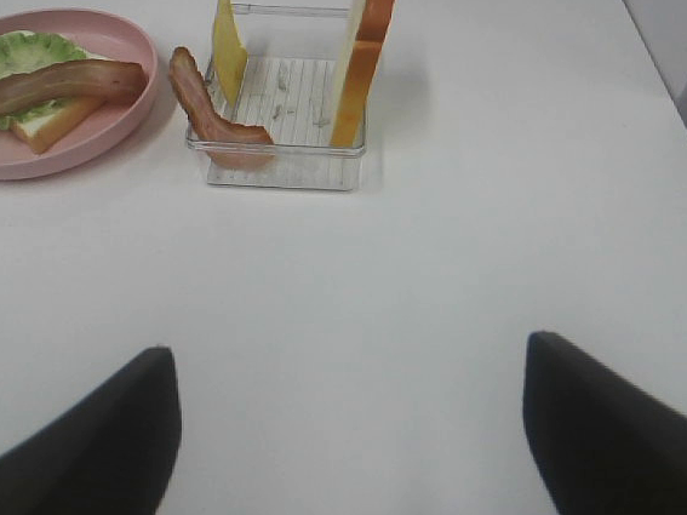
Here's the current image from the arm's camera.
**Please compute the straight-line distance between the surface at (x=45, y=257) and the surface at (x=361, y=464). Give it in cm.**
26.3

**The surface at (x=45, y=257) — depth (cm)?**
43.1

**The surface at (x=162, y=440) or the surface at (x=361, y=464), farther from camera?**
surface at (x=361, y=464)

